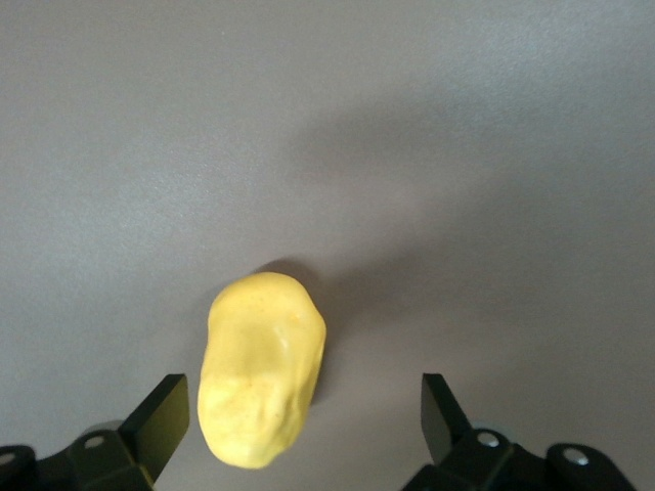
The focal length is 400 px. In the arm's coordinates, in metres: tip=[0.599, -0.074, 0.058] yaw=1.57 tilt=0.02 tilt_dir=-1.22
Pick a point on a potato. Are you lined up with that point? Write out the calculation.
Potato: at (263, 367)
Where the gripper would land: (309, 379)
Error right in the image ≈ -0.019 m
Error up in the image ≈ 0.009 m
Image right, in the arm's axes = (cos(yaw), sin(yaw)) = (cos(1.57), sin(1.57)) = (0.001, 1.000)
Image up, in the arm's axes = (-sin(yaw), cos(yaw)) = (-1.000, 0.001)
Move = error right × image right + error up × image up = -0.019 × (0.001, 1.000) + 0.009 × (-1.000, 0.001) = (-0.009, -0.019) m
New position = tip + move = (0.599, -0.074) + (-0.009, -0.019) = (0.590, -0.093) m
Distance to move = √((-0.009)² + (-0.019)²) = 0.021 m
Lined up (within 0.02 m)? 0.021 ≥ 0.02, so no
